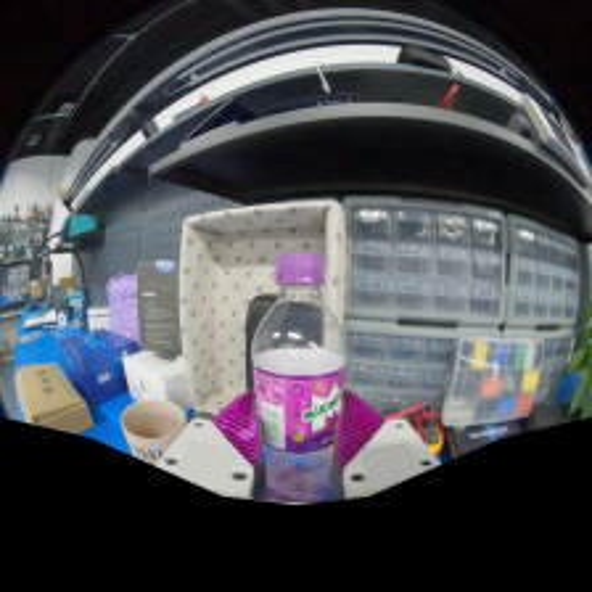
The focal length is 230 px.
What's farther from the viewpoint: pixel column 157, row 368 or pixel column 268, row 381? Pixel column 157, row 368.
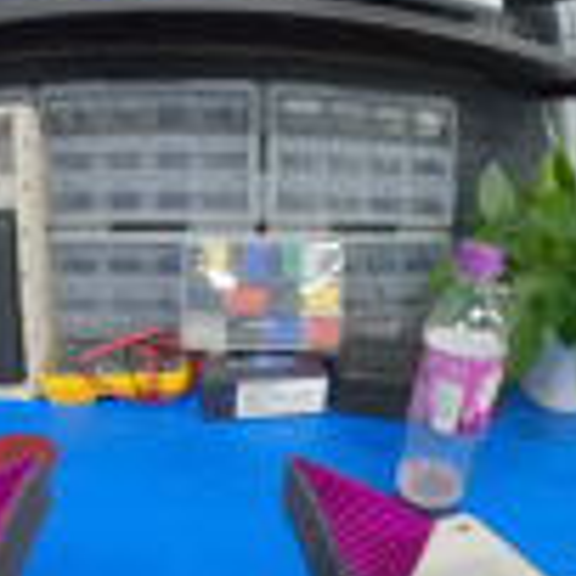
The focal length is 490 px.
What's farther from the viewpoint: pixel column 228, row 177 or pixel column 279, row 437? Pixel column 228, row 177.
